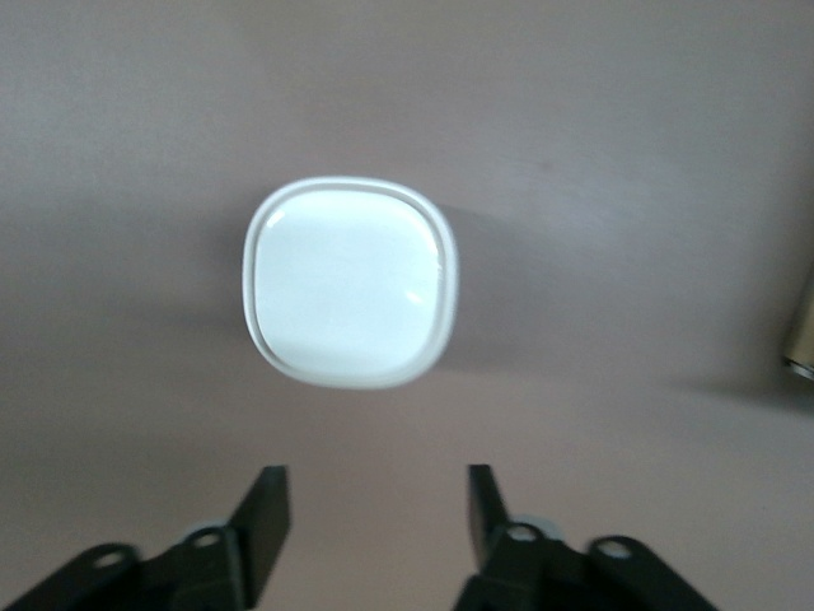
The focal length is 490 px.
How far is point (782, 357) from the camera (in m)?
0.442
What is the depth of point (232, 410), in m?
0.457
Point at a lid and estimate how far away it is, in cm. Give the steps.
Location: (351, 260)
Endpoints: (243, 282), (457, 282)
Size in the image = 457 − 243 = 214 px
Physical size ≈ 13.1 cm
Depth = focal length × physical size ÷ size in the image = 490 × 13.1 ÷ 214 = 30.0 cm
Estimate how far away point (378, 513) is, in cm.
47.8
